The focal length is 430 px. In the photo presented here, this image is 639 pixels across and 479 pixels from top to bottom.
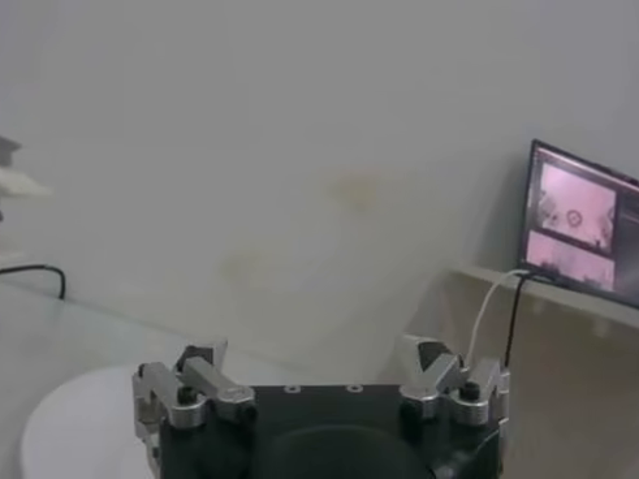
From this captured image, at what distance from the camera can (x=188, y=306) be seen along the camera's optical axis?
69.5 centimetres

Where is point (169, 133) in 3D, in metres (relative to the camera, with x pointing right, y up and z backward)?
(-0.237, 0.167, -0.670)

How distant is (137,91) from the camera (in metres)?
0.659

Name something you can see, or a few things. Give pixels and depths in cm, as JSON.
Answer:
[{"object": "laptop", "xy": [609, 227], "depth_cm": 77.5}]

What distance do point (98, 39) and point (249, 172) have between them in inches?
12.04

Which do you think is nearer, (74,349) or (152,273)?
(74,349)

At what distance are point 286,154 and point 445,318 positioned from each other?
392mm

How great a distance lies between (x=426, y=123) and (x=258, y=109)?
0.938 feet

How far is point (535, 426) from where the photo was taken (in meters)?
0.583

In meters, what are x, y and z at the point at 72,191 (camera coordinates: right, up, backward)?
(-0.385, 0.074, -0.647)

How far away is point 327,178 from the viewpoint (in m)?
0.724

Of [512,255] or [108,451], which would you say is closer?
[108,451]

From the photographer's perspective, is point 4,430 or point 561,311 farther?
point 561,311

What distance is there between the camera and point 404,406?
15.1 cm

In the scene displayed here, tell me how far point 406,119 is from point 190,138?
14.19 inches

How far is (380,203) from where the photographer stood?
746 millimetres

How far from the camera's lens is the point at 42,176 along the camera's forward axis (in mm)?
638

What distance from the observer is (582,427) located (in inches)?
22.74
